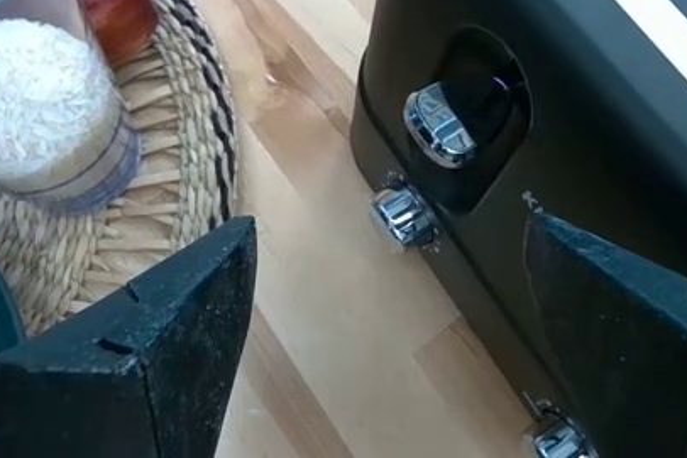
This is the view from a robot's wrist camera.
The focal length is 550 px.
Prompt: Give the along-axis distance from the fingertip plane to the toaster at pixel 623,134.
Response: ~0.007 meters

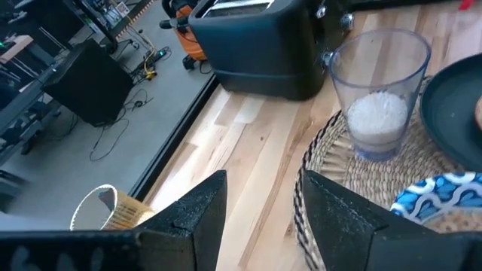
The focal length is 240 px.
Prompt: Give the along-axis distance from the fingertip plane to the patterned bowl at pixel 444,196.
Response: ~0.108 meters

